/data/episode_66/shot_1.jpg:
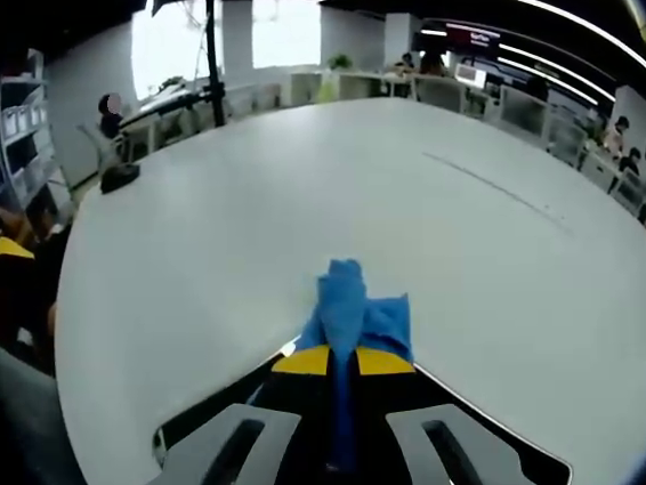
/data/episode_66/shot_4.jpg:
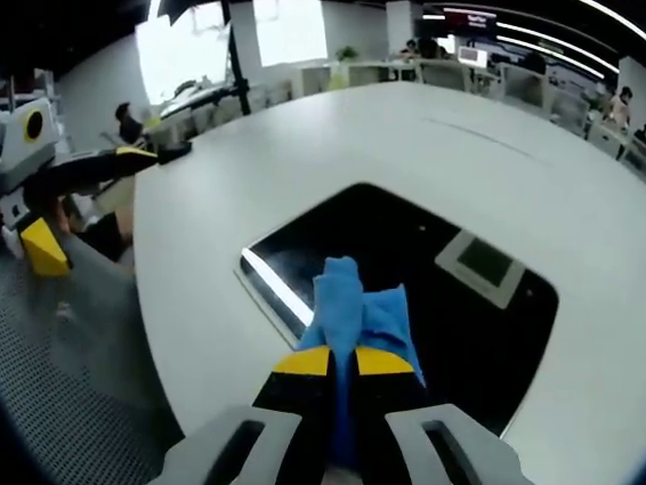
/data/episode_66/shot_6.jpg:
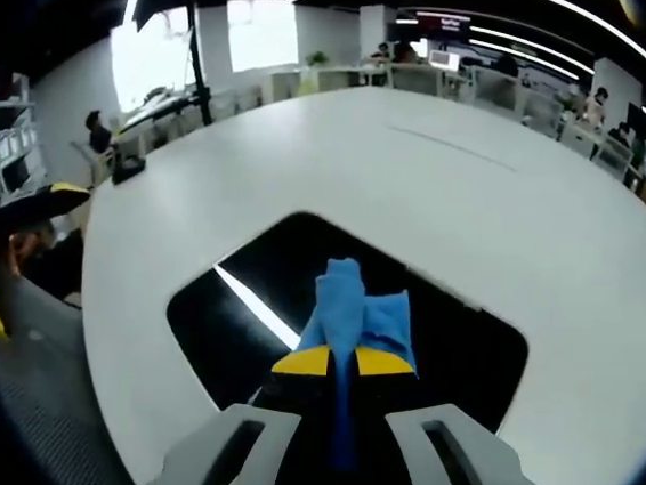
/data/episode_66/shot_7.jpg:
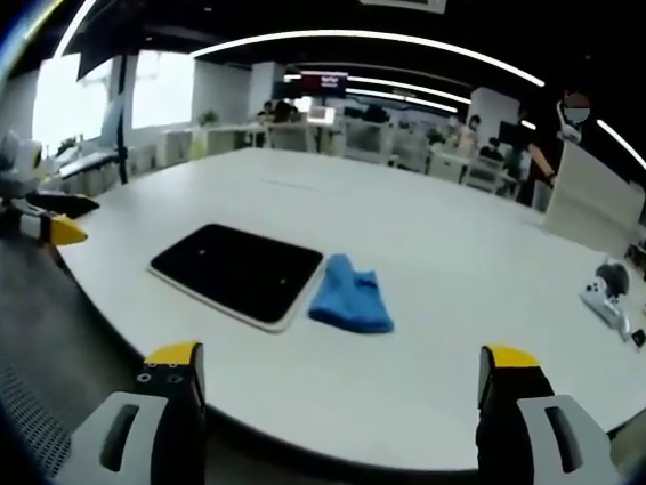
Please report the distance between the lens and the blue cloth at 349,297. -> 26.3 cm.
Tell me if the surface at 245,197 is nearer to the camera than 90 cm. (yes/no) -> Yes.
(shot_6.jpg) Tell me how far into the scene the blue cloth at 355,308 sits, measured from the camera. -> 12.1 cm.
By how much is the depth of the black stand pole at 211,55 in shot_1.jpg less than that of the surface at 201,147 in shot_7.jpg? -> 293.8 cm.
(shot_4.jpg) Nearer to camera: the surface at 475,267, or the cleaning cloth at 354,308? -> The cleaning cloth at 354,308.
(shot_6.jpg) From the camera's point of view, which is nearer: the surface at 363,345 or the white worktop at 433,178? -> The surface at 363,345.
